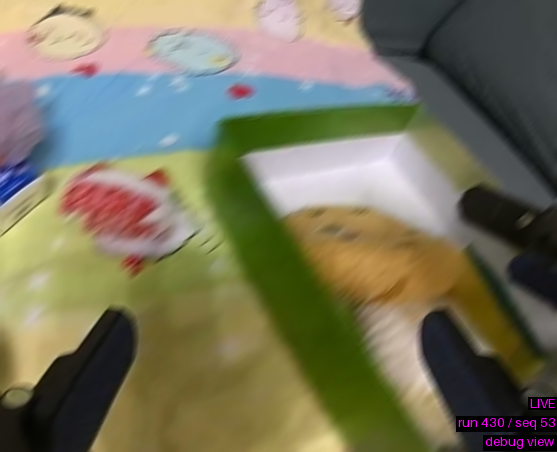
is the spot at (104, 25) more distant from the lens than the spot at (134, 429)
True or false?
True
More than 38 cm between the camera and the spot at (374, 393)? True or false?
False
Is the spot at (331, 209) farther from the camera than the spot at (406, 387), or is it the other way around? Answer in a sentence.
The spot at (331, 209) lies farther out.
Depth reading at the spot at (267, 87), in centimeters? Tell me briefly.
Roughly 41.6 cm from the viewpoint.
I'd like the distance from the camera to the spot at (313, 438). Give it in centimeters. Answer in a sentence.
Its depth is about 20.6 cm.
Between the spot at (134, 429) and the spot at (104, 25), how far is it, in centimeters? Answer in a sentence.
That's roughly 43.6 cm.
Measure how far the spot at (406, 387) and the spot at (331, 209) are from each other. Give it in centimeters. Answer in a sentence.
It comes to 13.9 cm.
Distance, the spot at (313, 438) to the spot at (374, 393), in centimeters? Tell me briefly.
6.4 cm
